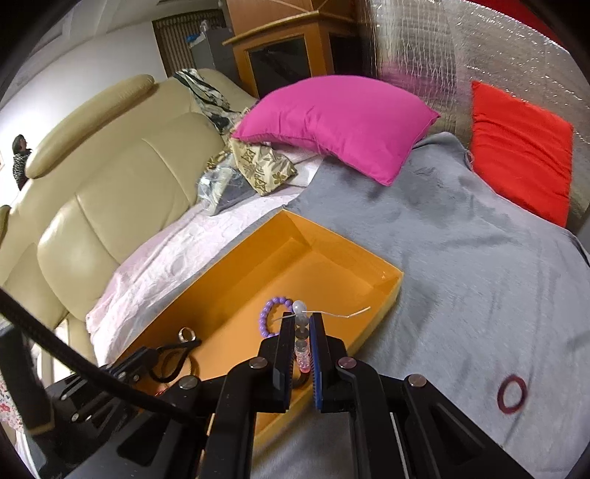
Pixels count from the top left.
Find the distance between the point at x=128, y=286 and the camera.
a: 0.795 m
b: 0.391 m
b: 0.391 m
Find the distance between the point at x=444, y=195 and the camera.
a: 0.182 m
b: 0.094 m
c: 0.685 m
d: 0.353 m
d: 0.353 m
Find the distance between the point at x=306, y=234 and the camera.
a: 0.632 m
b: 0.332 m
b: 0.332 m
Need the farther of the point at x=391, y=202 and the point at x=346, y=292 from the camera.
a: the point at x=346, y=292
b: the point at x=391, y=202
b: the point at x=391, y=202
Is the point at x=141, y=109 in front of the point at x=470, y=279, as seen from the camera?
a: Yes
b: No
b: No
